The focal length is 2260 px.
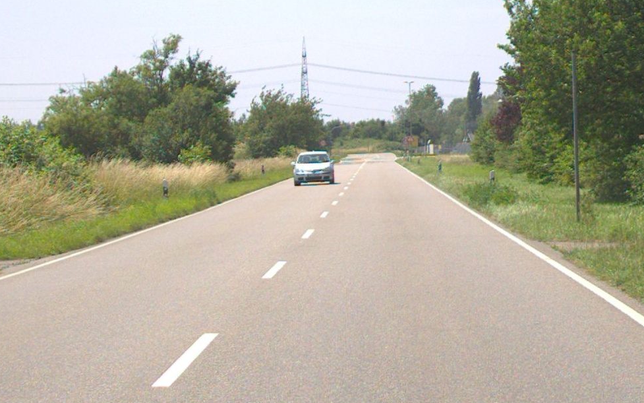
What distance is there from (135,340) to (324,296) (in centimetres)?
500

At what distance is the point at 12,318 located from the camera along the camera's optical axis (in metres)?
21.3

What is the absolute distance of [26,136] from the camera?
5280cm

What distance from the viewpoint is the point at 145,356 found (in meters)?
16.4

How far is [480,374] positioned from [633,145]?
48.6 m

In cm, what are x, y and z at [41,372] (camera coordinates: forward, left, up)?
(1558, 192, -116)

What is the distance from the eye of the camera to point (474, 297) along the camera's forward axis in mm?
22241

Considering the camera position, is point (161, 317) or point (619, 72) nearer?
point (161, 317)

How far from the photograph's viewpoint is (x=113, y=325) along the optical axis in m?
19.5

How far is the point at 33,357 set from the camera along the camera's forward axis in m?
16.7

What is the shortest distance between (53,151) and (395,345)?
118 feet

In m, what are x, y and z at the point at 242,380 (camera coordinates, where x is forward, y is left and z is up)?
(14.60, 0.51, -1.15)

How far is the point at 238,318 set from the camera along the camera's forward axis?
19861 millimetres

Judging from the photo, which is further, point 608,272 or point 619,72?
point 619,72

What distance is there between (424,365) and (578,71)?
46734 millimetres

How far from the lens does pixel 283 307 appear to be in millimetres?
20982

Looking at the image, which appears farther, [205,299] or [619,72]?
[619,72]

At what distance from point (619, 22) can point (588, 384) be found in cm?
4823

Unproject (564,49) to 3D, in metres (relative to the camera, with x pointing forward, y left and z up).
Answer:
(61.50, -6.63, 4.11)

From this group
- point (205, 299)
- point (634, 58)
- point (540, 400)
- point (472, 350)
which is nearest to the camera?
point (540, 400)

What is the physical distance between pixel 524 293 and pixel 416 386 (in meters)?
8.69

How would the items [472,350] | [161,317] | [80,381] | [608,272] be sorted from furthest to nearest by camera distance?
[608,272]
[161,317]
[472,350]
[80,381]

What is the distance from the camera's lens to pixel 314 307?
21.0 m
